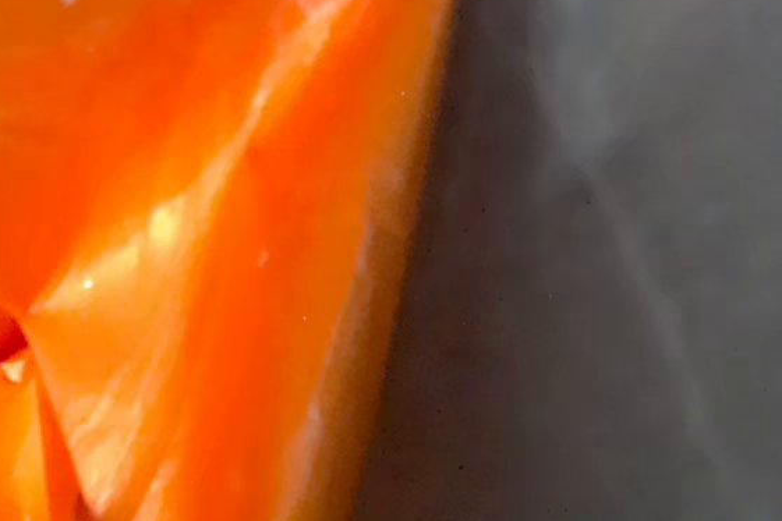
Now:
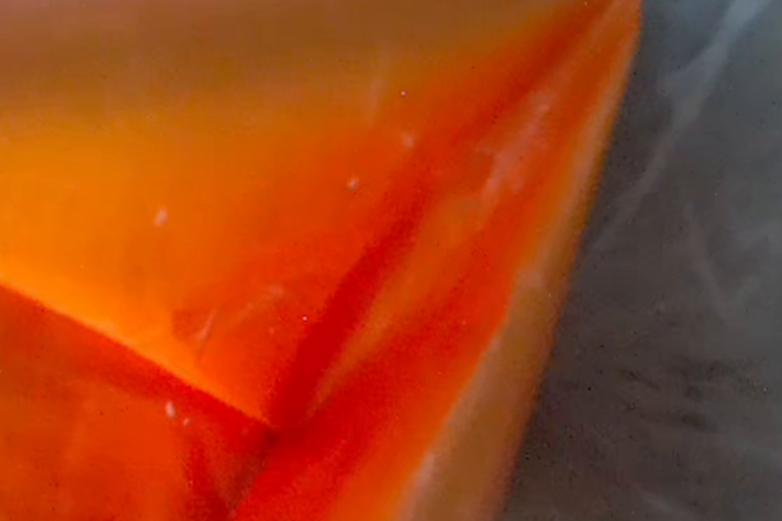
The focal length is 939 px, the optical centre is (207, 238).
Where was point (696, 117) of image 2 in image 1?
moved
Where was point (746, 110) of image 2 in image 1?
moved
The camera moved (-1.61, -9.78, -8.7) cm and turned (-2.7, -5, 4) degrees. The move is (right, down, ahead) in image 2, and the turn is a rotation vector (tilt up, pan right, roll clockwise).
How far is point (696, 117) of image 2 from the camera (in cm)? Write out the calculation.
Match in image 1: it moved, so can't triangulate
Depth by eye ≈ 10.1 cm
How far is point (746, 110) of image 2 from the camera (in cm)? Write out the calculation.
Match in image 1: it moved, so can't triangulate
Depth by eye ≈ 9.6 cm
